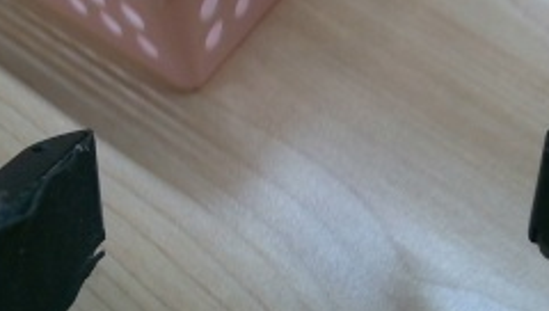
The actual distance between the point at [394, 110] and the point at [520, 193] is close to 4.6 centimetres.
The distance from the camera to the point at [319, 264] is 14.9 centimetres.
Seen from the camera, the point at [330, 195] lies at a depth of 15.6 centimetres.
The distance from the camera to the point at [520, 193] comes out to 15.6 centimetres.
The range from the camera to the point at [394, 110] is 16.6 centimetres.
The camera sees the point at [330, 170] at a depth of 15.9 centimetres.
The Euclidean distance from the point at [104, 268] to the point at [330, 195] measures 7.1 centimetres.
The point at [319, 264] and the point at [339, 138] are 4.1 centimetres apart.
